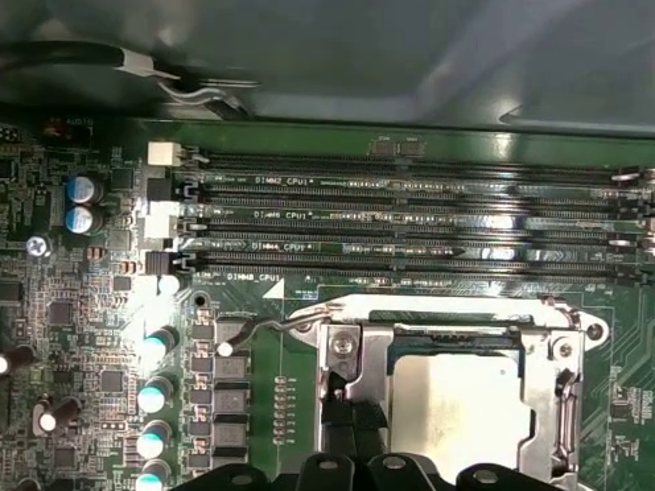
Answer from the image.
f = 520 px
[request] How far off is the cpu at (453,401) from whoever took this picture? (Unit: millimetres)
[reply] 164 mm
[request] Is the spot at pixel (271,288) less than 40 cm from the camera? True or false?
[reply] true
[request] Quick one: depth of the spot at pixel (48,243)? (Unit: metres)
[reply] 0.161 m
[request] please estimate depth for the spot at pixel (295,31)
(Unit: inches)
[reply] 4.0 in
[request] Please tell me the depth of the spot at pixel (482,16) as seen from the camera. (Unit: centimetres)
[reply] 8.8 cm
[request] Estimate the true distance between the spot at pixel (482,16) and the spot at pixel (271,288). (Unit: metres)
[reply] 0.105 m
